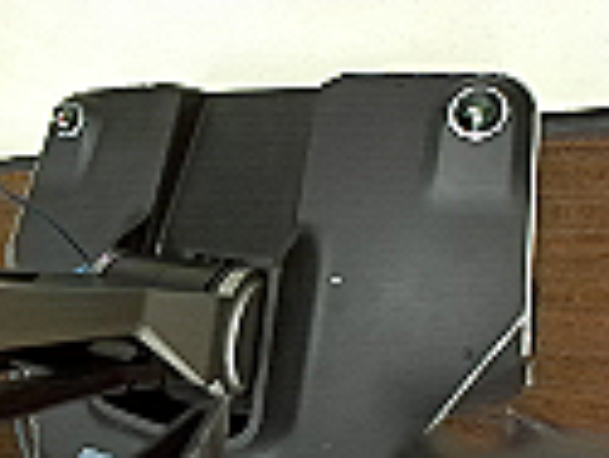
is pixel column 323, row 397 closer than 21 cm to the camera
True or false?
False.
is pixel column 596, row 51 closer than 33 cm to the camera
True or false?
False.
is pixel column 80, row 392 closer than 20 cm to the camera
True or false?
False.
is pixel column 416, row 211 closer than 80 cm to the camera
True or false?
True.
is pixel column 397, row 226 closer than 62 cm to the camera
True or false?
True.
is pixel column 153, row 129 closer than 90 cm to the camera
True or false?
True.
